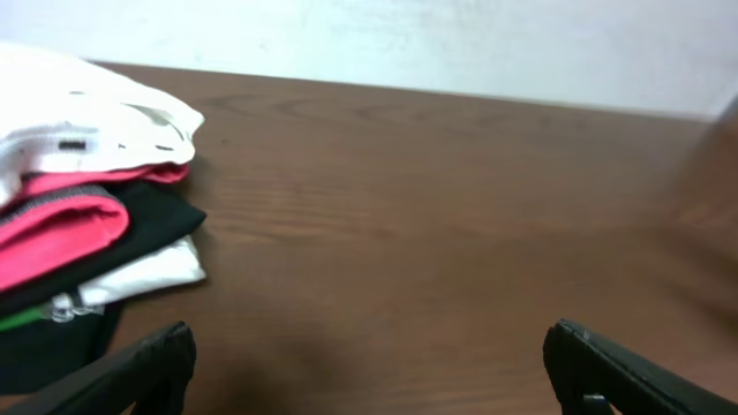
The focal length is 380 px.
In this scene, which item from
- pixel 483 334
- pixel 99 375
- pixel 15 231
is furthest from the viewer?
pixel 483 334

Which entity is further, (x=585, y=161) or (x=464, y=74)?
(x=464, y=74)

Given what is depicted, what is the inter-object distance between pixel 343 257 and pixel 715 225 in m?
0.50

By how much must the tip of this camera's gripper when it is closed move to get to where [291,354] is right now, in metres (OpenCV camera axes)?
(-0.053, 0.063, 0.152)

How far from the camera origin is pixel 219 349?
9.44 inches

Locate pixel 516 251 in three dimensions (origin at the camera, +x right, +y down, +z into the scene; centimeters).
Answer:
(14.2, 4.3, 36.9)

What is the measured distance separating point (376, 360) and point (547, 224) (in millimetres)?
264

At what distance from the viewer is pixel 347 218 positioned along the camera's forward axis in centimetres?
35.9

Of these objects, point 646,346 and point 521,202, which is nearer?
point 646,346

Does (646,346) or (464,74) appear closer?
(646,346)

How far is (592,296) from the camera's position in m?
0.34

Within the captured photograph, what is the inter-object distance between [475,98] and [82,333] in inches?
24.90

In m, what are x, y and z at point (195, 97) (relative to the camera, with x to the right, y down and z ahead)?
(-0.228, -0.143, 0.481)

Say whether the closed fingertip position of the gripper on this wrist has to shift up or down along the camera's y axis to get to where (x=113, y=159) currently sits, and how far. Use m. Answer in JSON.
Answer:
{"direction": "up", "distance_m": 0.063}

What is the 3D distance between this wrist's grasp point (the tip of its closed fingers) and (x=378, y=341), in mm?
182

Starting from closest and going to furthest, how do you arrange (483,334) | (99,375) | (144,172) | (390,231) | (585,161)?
(99,375) → (144,172) → (483,334) → (390,231) → (585,161)

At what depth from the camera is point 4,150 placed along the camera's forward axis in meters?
0.17

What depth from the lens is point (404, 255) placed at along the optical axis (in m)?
0.34

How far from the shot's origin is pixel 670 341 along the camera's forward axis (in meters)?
0.32

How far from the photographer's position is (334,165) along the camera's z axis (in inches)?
16.67

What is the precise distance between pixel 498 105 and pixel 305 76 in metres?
0.34

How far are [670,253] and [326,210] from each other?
388mm

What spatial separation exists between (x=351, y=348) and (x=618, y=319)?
0.24 metres

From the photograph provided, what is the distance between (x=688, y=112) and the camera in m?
0.85

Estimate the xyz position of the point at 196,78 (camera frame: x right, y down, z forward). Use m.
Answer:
(-0.246, -0.181, 0.521)

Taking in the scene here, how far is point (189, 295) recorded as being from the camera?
265mm

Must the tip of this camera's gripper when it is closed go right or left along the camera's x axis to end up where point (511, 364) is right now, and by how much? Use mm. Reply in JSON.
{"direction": "right", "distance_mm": 103}
